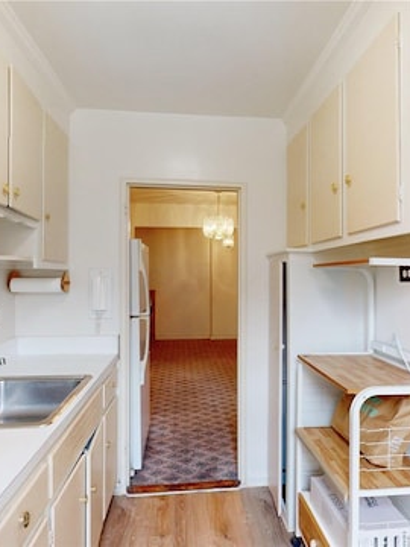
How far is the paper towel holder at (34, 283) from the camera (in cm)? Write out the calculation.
Opposite edges: (6, 281), (70, 281)
Real size: about 39.6 cm
Size in the image = 70 - 6 = 64 px
Focal length: about 380 px
Depth = focal length * real size / size in the image = 380 * 39.6 / 64 = 235.1 cm
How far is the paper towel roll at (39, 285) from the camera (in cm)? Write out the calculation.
Opposite edges: (9, 285), (62, 285)
Real size: about 32.2 cm
Size in the image = 62 - 9 = 53 px
Depth = focal length * real size / size in the image = 380 * 32.2 / 53 = 230.9 cm
